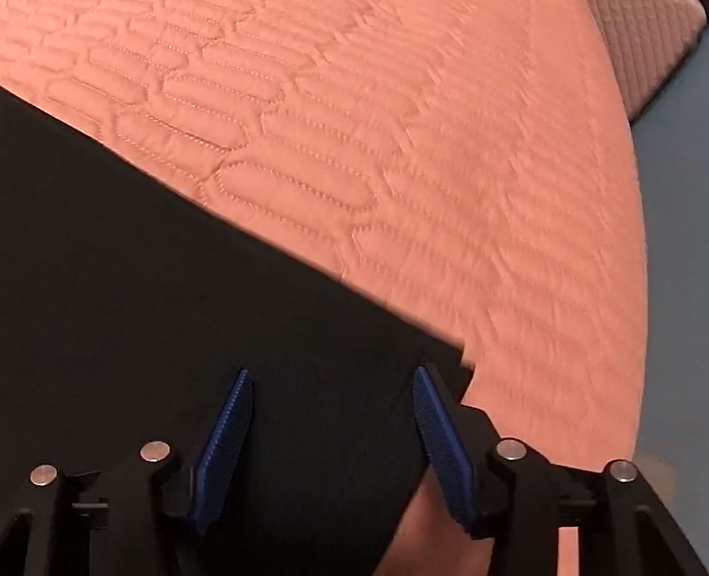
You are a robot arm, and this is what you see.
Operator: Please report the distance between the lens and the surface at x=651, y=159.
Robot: The surface at x=651, y=159 sits about 0.879 metres away.
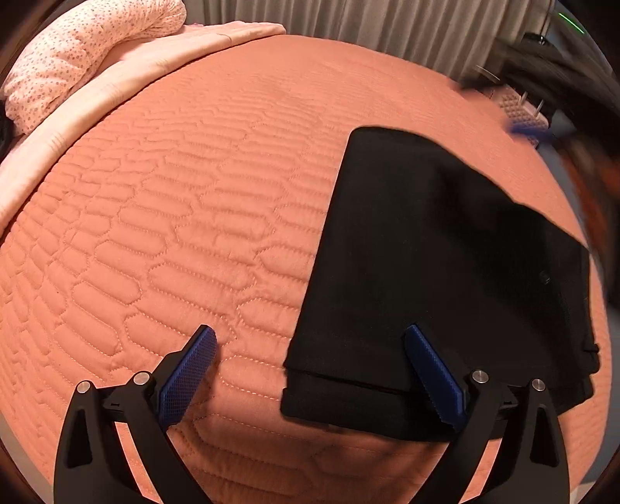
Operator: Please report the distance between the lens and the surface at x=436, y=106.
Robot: The surface at x=436, y=106 sits about 0.360 metres away.
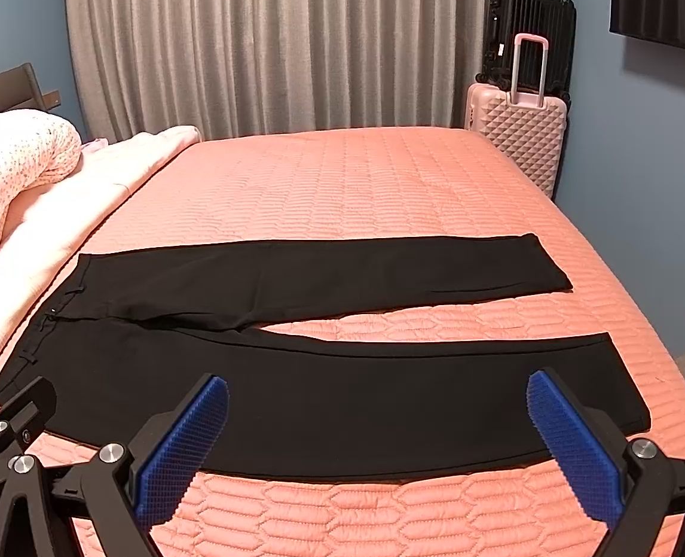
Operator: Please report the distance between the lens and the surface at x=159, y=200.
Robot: The surface at x=159, y=200 sits about 0.886 metres away.
